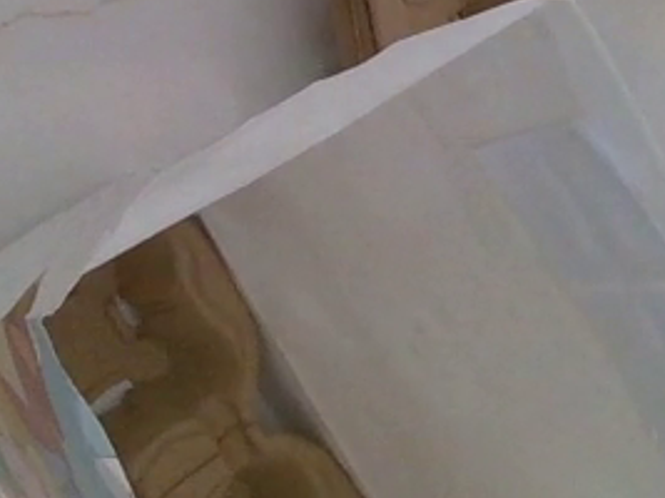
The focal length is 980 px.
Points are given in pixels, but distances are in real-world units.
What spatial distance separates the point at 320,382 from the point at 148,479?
71 mm

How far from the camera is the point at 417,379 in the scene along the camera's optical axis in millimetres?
317

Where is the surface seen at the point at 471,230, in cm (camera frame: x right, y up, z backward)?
(3.4, 0.5, -24.5)

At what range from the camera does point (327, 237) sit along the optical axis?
0.306m

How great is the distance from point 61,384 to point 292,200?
0.599ft

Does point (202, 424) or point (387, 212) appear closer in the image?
point (387, 212)

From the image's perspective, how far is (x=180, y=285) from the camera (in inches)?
14.73

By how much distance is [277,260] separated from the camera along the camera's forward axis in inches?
13.50

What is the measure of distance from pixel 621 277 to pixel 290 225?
13.2 cm

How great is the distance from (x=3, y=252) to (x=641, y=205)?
25.5 centimetres

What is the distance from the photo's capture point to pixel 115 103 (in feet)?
1.345

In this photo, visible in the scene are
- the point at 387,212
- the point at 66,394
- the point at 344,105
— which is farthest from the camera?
the point at 387,212

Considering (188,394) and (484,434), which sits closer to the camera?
(484,434)

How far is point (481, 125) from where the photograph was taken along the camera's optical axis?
0.704ft

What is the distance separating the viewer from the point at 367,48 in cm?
40.7

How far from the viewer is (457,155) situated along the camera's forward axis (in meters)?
0.229

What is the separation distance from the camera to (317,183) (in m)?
0.290

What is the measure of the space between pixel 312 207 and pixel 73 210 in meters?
0.130

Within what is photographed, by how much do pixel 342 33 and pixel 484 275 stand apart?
19.7cm

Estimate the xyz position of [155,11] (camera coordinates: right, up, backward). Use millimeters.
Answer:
(-78, 105, -422)

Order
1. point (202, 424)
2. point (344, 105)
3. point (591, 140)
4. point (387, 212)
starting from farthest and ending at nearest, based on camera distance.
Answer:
point (202, 424)
point (387, 212)
point (591, 140)
point (344, 105)

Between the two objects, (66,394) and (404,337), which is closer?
(66,394)

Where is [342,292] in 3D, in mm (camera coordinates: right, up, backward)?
(3, -14, -320)
